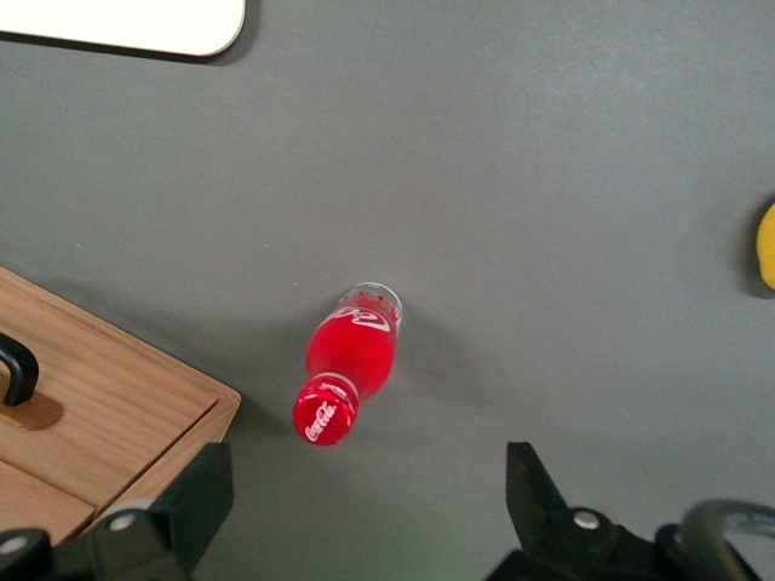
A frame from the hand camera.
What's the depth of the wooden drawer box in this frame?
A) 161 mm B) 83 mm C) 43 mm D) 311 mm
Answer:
D) 311 mm
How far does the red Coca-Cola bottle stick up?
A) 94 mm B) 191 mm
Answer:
B) 191 mm
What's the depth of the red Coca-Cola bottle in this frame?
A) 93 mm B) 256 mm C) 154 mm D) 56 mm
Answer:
B) 256 mm
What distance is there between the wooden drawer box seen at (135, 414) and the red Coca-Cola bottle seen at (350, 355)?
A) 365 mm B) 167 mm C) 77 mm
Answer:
B) 167 mm
